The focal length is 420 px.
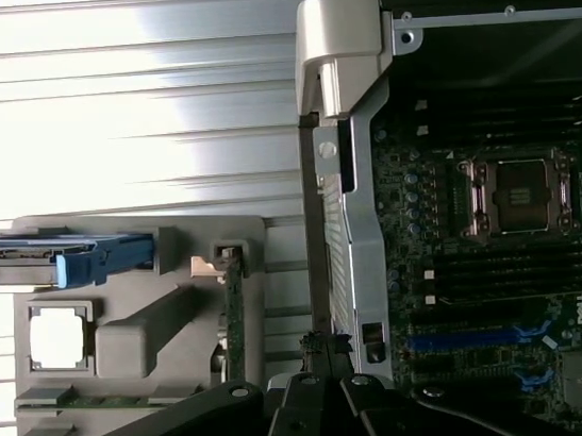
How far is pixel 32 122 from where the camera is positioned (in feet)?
1.22

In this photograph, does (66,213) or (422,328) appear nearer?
(422,328)

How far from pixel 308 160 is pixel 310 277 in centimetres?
9.8

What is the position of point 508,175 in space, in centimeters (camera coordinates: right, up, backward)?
(18.0, 3.5, -34.3)

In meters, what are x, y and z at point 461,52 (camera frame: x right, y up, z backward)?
(0.101, 0.098, -0.247)

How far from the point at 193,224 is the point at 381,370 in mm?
221

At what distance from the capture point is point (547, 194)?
0.34 metres

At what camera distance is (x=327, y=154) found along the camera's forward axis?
21.4 centimetres

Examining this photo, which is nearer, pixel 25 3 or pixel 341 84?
pixel 341 84

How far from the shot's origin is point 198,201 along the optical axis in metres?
0.37

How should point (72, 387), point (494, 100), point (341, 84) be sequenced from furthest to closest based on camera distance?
1. point (72, 387)
2. point (494, 100)
3. point (341, 84)

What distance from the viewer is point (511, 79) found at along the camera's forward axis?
0.33 meters

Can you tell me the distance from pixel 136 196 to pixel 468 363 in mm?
320

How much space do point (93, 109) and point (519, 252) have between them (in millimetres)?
386

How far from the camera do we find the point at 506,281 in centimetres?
34.4

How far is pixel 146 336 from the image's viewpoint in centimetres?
22.6

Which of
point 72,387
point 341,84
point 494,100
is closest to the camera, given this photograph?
point 341,84

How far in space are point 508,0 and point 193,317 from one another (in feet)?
1.03

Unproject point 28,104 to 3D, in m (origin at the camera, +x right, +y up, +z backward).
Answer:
(-0.230, 0.099, -0.372)

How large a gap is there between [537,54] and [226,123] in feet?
0.80

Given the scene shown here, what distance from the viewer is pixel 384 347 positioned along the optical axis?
19.9cm

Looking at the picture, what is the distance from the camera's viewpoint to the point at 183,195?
36.9 centimetres
